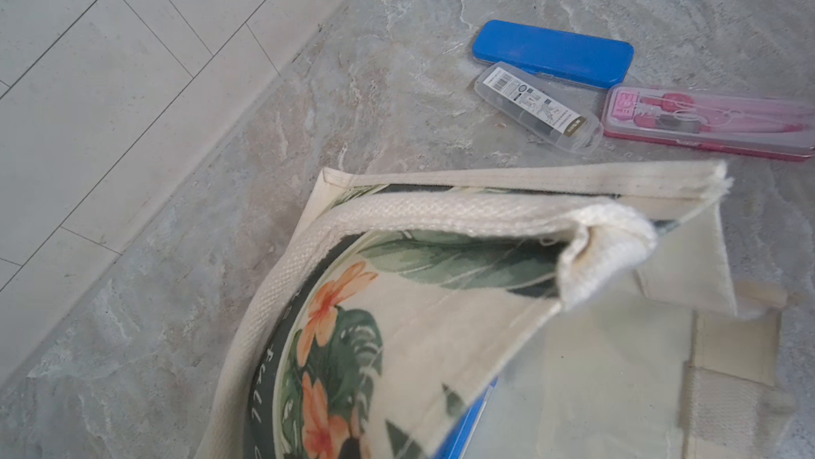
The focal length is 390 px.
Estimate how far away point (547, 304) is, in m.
0.079
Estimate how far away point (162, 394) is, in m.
0.414
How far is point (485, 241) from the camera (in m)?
0.101
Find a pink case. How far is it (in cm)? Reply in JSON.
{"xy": [774, 128], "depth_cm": 32.5}
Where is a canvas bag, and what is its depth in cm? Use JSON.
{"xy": [427, 268], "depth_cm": 10.4}
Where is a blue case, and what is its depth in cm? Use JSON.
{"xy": [589, 61], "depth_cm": 40.0}
